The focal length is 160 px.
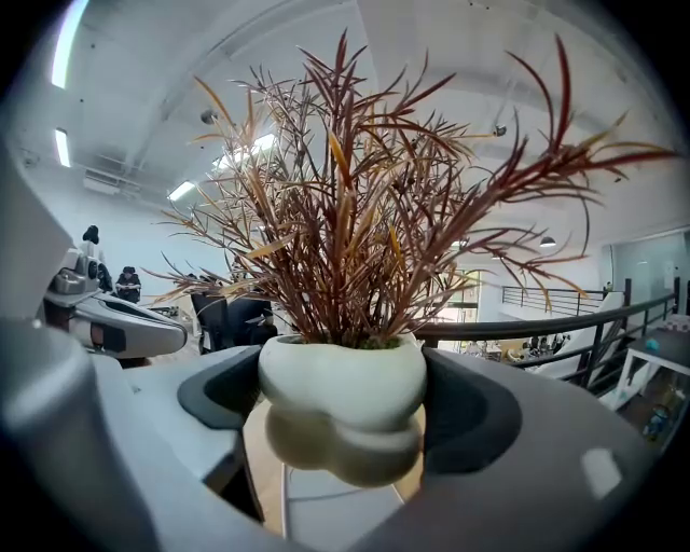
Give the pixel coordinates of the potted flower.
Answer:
[343, 371]

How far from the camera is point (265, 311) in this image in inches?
63.71
